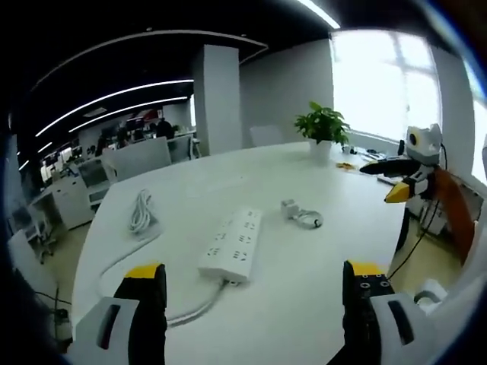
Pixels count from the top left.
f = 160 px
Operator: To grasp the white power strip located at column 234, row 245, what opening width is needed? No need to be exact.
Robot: Looks like 85 millimeters.
